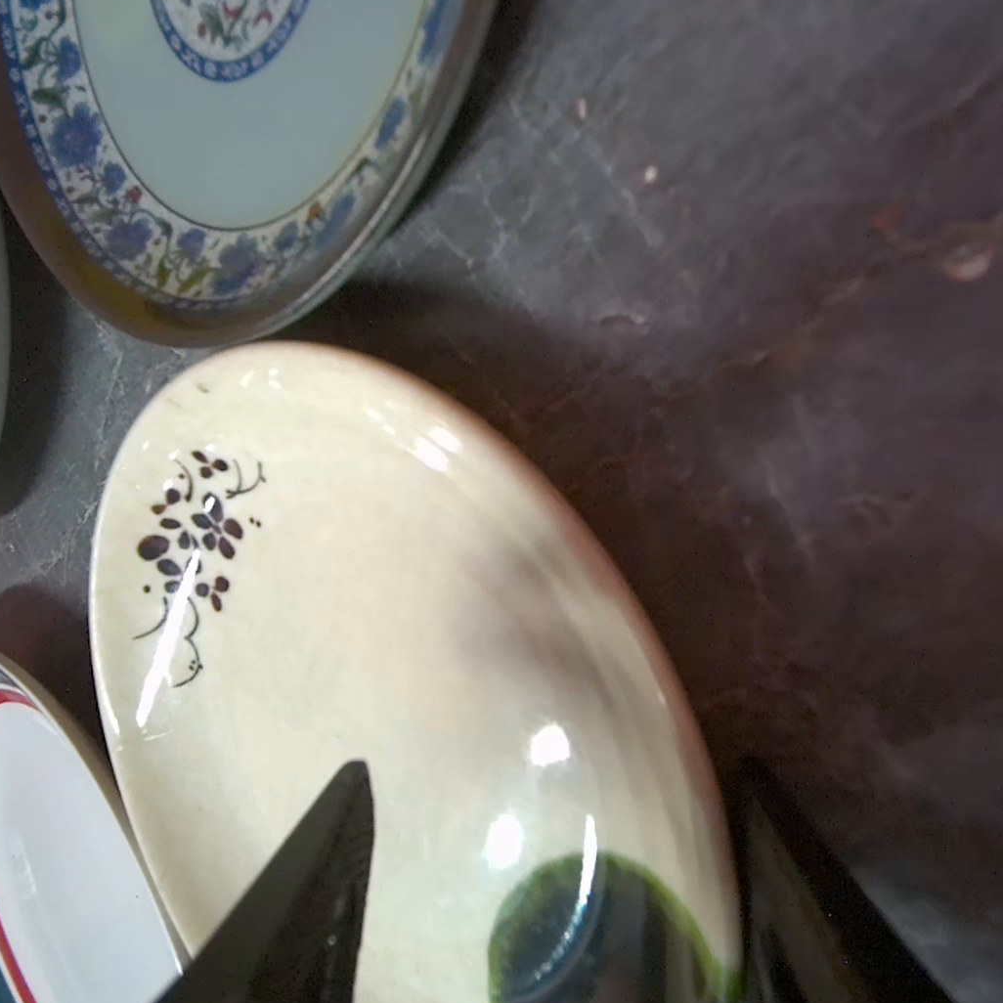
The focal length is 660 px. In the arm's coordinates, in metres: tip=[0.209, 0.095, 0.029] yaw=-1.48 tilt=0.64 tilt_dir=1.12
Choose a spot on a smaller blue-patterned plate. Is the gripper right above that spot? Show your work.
Smaller blue-patterned plate: pixel (221, 23)
Where the gripper would land: (573, 758)
Error right in the image ≈ -0.079 m
Error up in the image ≈ 0.117 m
Image right, in the arm's axes = (cos(yaw), sin(yaw)) = (cos(-1.48), sin(-1.48)) = (0.091, -0.996)
Image up, in the arm's axes = (-sin(yaw), cos(yaw)) = (0.996, 0.091)
Move = error right × image right + error up × image up = -0.079 × (0.091, -0.996) + 0.117 × (0.996, 0.091) = (0.109, 0.089) m
Target = tip + move = (0.209, 0.095) + (0.109, 0.089) = (0.318, 0.184) m
Distance to move = √(0.109² + 0.089²) = 0.141 m
Lined up (within 0.02 m)? 0.141 ≥ 0.02, so no
